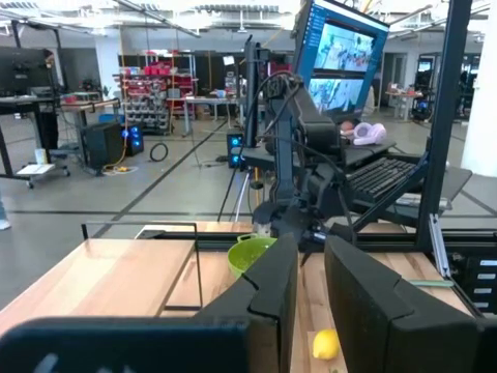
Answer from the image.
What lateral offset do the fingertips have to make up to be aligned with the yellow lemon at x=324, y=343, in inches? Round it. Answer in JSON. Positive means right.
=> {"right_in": 2}
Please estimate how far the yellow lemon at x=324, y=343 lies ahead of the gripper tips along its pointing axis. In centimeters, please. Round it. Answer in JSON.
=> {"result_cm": 26}
